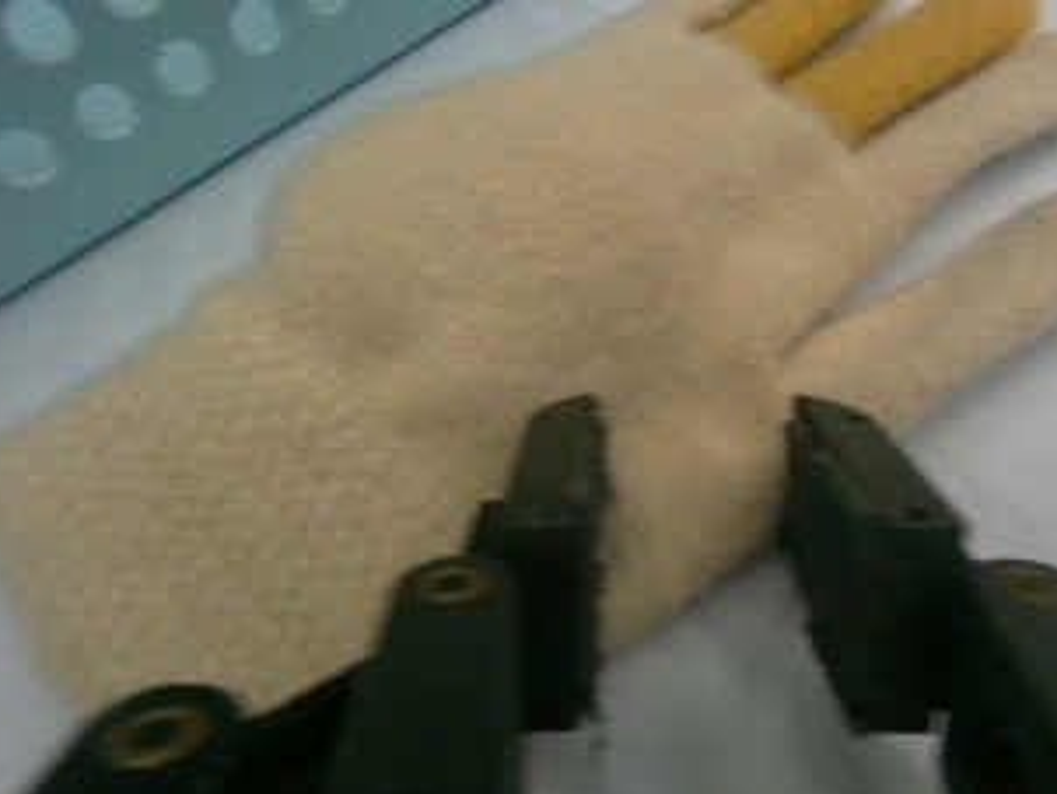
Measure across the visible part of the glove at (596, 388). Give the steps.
Real span ≈ 8.0 cm
Edges: (389, 108), (731, 569)
Apparent span = √((731 - 389)² + (569 - 108)²) = 574 px
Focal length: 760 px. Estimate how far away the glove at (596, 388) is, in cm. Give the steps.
Distance = focal length · real span / apparent span = 760 · 8.0 / 574 = 10.6 cm
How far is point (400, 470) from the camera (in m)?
0.10
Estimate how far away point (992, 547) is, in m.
0.11
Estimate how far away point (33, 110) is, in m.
0.12
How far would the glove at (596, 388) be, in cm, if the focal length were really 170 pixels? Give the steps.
Distance = focal length · real span / apparent span = 170 · 8.0 / 574 = 2.4 cm
